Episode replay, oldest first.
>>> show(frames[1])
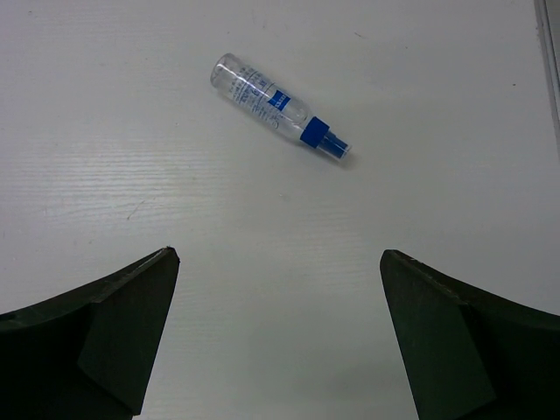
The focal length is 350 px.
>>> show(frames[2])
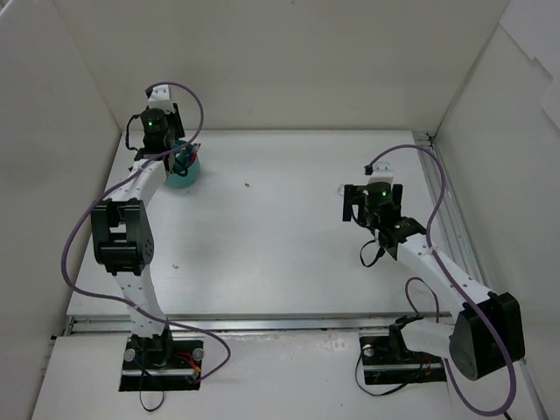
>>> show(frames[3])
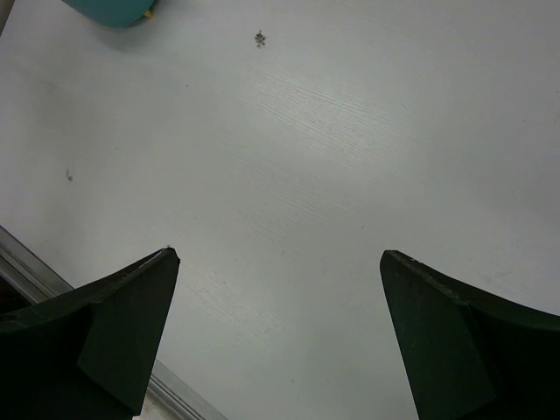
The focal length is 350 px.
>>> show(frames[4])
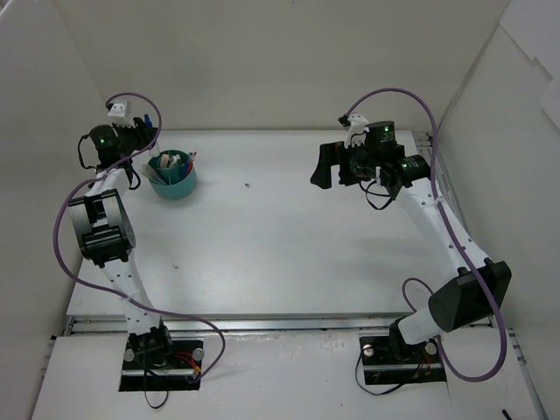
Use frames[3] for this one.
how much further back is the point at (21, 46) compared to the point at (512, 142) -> 24.1 cm
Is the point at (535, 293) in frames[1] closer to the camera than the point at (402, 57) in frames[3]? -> yes
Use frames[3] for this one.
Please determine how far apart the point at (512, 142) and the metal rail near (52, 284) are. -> 63.6 cm
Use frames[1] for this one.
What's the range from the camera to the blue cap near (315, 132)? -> 27.8 cm
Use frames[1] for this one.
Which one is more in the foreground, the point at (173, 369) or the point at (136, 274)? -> the point at (136, 274)
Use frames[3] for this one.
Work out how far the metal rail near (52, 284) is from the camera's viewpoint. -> 52.6 cm
